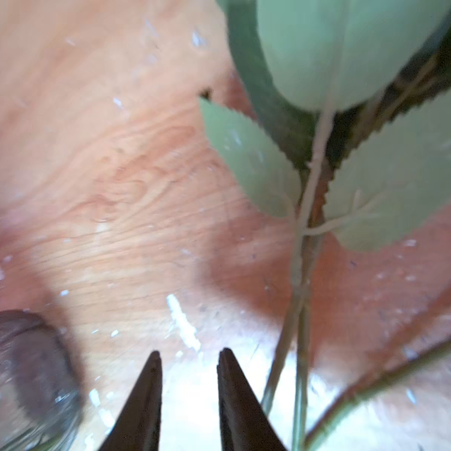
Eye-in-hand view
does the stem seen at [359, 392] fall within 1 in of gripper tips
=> no
